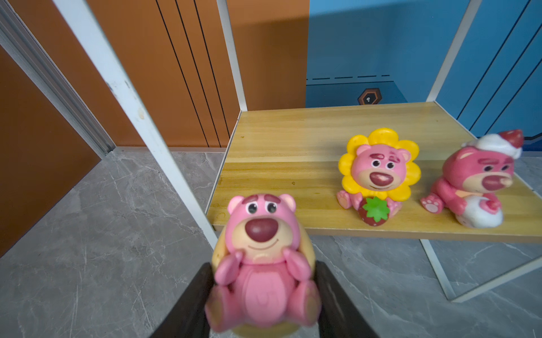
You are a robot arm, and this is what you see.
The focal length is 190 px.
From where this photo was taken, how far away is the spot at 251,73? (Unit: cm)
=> 41.0 centimetres
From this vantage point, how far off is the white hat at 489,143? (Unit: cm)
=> 12.8 centimetres
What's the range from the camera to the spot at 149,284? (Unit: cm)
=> 30.0 centimetres
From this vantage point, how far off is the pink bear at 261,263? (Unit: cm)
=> 8.1 centimetres
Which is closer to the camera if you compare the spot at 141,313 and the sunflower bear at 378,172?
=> The sunflower bear at 378,172
